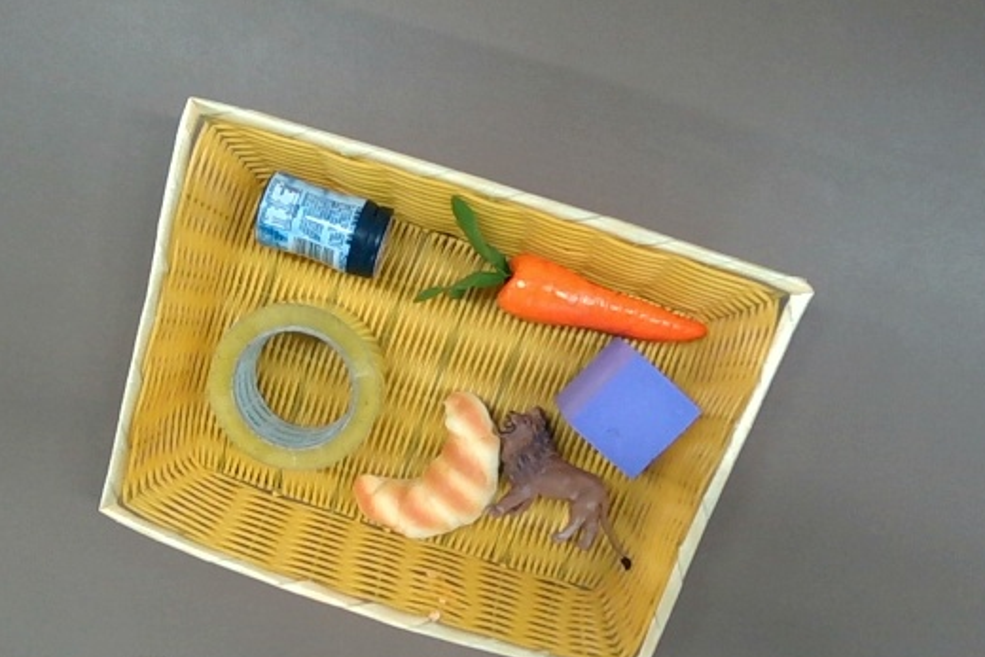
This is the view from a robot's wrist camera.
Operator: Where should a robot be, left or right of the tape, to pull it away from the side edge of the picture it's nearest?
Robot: right
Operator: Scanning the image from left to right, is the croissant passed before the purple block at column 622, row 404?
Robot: yes
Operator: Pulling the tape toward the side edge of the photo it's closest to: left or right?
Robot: left
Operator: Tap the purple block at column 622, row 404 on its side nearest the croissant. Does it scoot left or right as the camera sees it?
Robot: right
